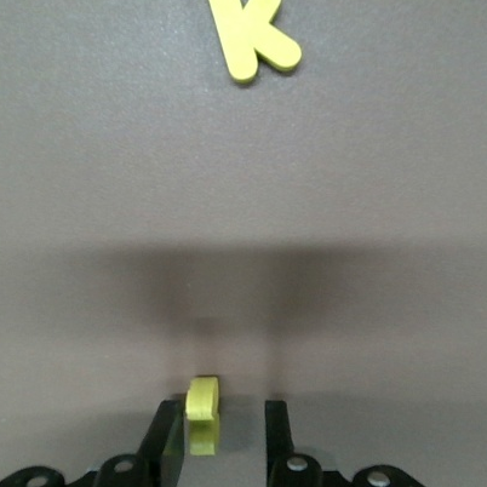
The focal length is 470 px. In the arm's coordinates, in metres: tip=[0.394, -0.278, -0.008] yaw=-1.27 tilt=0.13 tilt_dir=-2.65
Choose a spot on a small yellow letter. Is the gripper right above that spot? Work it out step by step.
Small yellow letter: pixel (204, 401)
Spot straight below the gripper: (222, 428)
Error right in the image ≈ -0.005 m
Error up in the image ≈ 0.016 m
Image right, in the arm's axes = (cos(yaw), sin(yaw)) = (cos(-1.27), sin(-1.27)) = (0.296, -0.955)
Image up, in the arm's axes = (-sin(yaw), cos(yaw)) = (0.955, 0.296)
Move = error right × image right + error up × image up = -0.005 × (0.296, -0.955) + 0.016 × (0.955, 0.296) = (0.014, 0.010) m
Target = tip + move = (0.394, -0.278) + (0.014, 0.010) = (0.408, -0.268) m
Length of the move = √(0.014² + 0.010²) = 0.017 m
Lined up (within 0.02 m)? 0.017 < 0.02, so yes
